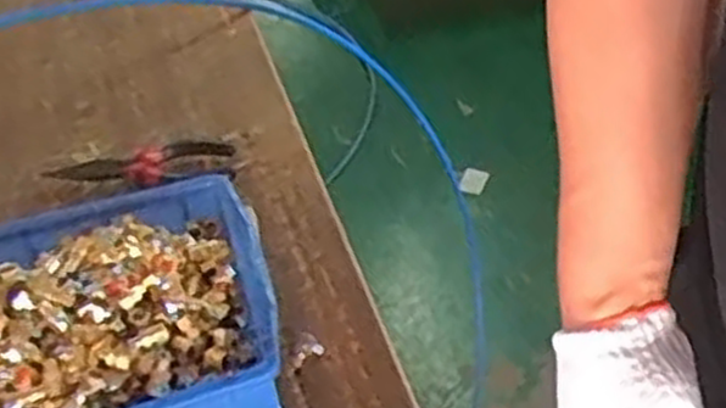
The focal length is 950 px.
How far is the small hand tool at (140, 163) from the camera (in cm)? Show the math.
Edges: (60, 180), (235, 145)
True span across the line of sight ≈ 15.5 cm
Span in pixels = √((235 − 60)² + (180 − 145)²) = 178 px
Distance = focal length × true span ÷ span in pixels = 950 × 15.5 ÷ 178 = 82.7 cm
